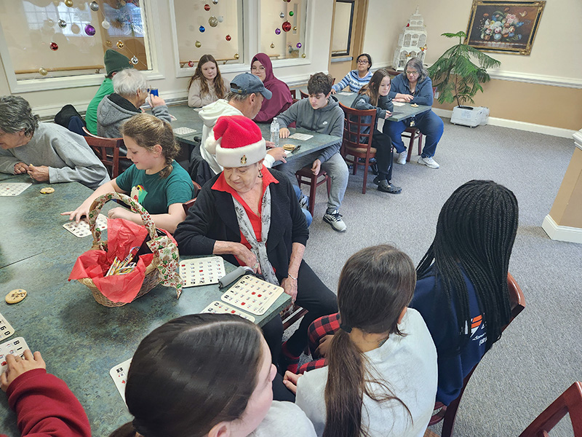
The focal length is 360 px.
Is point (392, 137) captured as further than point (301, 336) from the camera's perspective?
Yes

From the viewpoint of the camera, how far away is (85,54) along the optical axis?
3508 millimetres

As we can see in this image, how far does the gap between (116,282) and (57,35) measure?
10.8ft

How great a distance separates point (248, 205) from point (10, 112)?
1.43m

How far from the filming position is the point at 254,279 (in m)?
1.37

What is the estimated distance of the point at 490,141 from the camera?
5988 mm

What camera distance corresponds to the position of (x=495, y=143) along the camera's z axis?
5.92 metres

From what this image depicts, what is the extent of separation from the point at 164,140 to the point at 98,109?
4.95 ft

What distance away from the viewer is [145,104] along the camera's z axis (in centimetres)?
382

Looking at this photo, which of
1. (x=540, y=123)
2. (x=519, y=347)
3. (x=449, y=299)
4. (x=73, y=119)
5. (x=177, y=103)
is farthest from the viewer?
(x=540, y=123)

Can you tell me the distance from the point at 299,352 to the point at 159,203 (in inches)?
41.3

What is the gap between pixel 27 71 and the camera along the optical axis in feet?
10.4

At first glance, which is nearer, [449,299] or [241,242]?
[449,299]

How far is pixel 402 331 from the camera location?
1.01 metres

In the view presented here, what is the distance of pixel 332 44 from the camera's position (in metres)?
6.36

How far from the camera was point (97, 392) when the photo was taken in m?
0.93

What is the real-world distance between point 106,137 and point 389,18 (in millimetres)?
6469

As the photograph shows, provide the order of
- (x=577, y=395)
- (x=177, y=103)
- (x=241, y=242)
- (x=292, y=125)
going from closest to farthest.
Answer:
1. (x=577, y=395)
2. (x=241, y=242)
3. (x=292, y=125)
4. (x=177, y=103)

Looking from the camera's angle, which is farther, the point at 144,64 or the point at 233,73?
the point at 233,73

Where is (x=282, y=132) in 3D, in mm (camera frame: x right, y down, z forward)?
(-75, -773, 3213)

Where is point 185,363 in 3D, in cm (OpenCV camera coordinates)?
(-17, 23, 57)

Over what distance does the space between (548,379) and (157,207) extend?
229 centimetres

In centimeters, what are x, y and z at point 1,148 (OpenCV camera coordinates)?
(-173, -42, 214)
